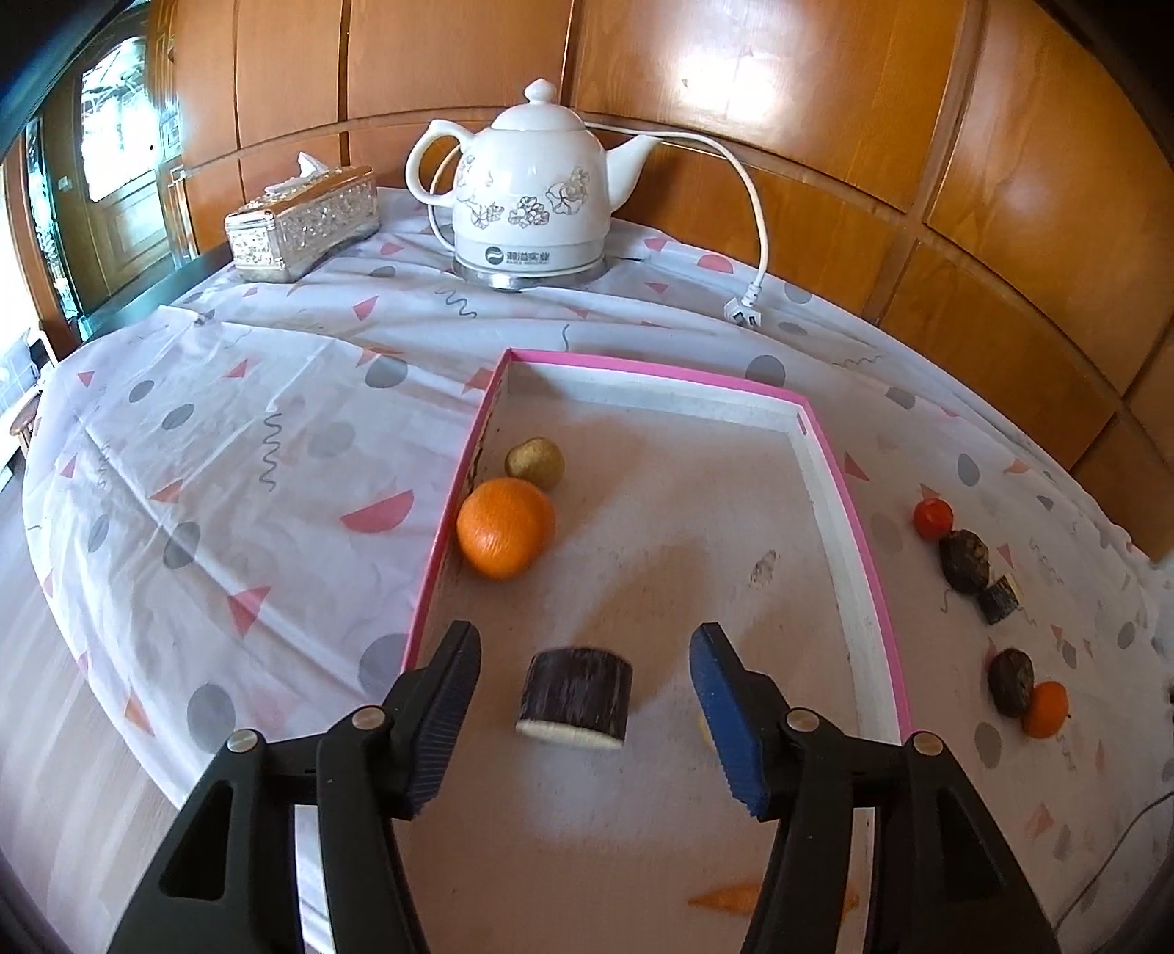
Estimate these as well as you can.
Query: What's the actual width across the big round orange near x=507, y=518? Answer in centimetres. Return JSON.
Result: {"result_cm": 3.8}
Query: Please tell me the depth of the white kettle as seen from the camera. Answer in centimetres. Return JSON.
Result: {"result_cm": 29.4}
